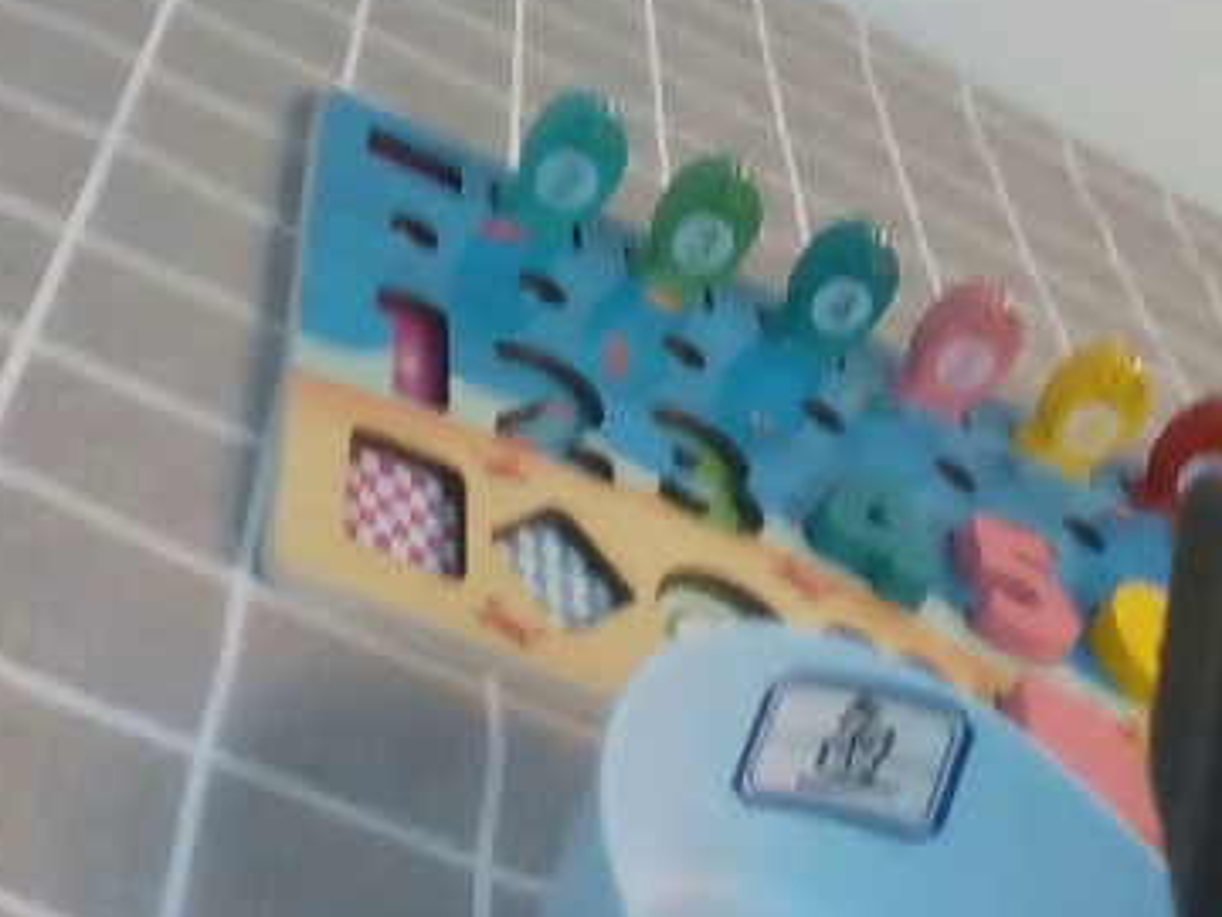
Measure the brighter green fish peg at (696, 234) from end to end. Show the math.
True size ≈ 3.9 cm
Opposite edges: (655, 298), (743, 165)
Size in the image = √((743 − 655)² + (298 − 165)²) = 159 px
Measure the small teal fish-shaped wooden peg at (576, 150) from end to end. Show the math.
True size ≈ 3.8 cm
Opposite edges: (533, 237), (603, 97)
Size in the image = √((603 − 533)² + (237 − 97)²) = 157 px
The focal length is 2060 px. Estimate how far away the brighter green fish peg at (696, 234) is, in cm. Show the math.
Depth = focal length × true size ÷ size in the image = 2060 × 3.9 ÷ 159 = 50.5 cm
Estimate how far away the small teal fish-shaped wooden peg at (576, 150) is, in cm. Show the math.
Depth = focal length × true size ÷ size in the image = 2060 × 3.8 ÷ 157 = 49.9 cm
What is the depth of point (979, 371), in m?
0.52
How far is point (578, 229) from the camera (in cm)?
50.5
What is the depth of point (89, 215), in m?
0.41
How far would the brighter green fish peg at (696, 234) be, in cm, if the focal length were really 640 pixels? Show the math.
Depth = focal length × true size ÷ size in the image = 640 × 3.9 ÷ 159 = 15.7 cm
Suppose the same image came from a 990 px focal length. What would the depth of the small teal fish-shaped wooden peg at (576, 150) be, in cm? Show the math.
Depth = focal length × true size ÷ size in the image = 990 × 3.8 ÷ 157 = 24.0 cm
